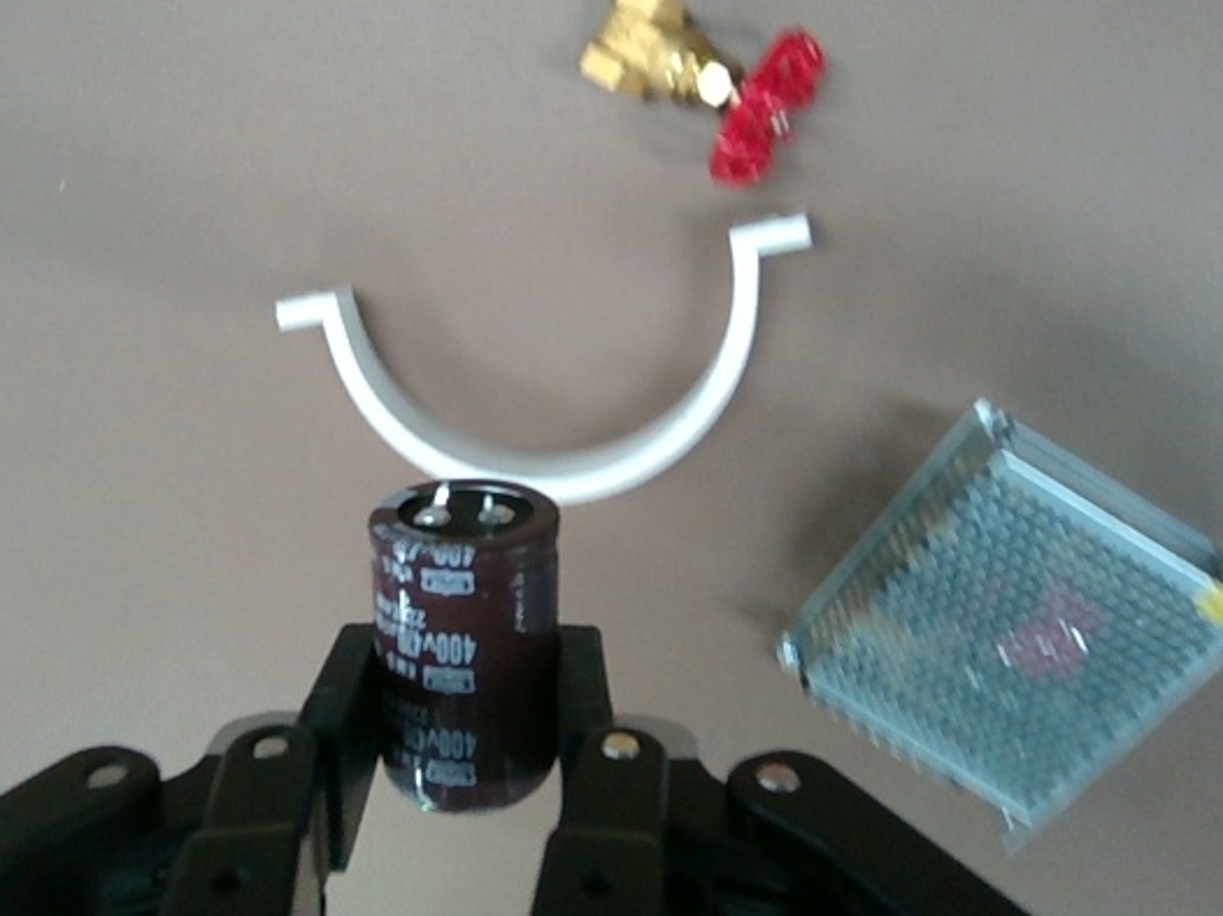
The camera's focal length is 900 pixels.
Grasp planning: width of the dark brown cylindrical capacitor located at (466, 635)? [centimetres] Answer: 2.9 cm.
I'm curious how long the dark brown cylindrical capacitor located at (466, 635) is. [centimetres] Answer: 5.2 cm.
